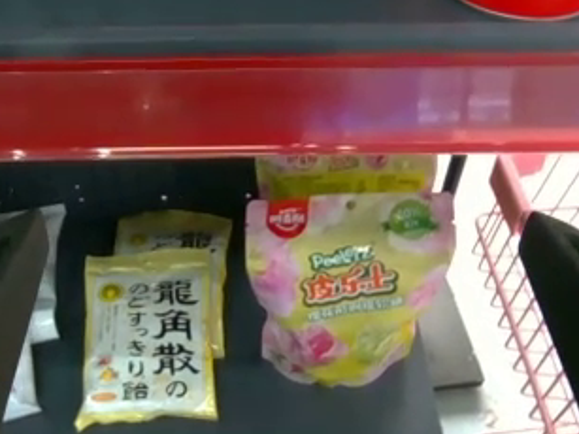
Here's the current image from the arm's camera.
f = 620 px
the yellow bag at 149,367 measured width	124 mm.
